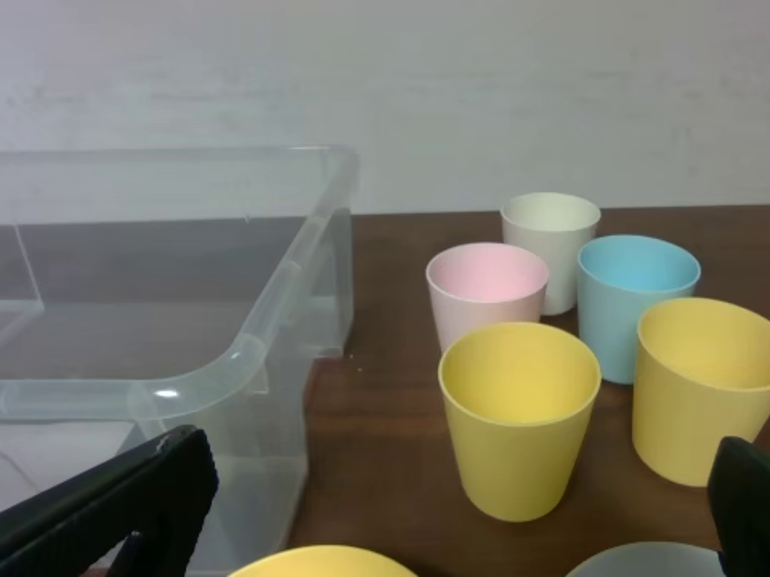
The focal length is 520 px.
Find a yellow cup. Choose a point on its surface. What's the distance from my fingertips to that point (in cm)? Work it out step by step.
Where the fingertips would meet: at (453, 477), depth ~ 9.5 cm
Yellow cup: at (517, 371), depth ~ 28.3 cm
Forward = object depth - fingertip depth = 28.3 - 9.5 = 18.8 cm
Right of the fingertips ~ 3.4 cm
Down from the fingertips ~ 1.1 cm
Distance = sqrt(forward**2 + right**2 + down**2) = sqrt(18.8**2 + 3.4**2 + 1.1**2) = 19.1 cm
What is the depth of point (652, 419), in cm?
27.6
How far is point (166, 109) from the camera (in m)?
0.527
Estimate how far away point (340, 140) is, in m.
0.550
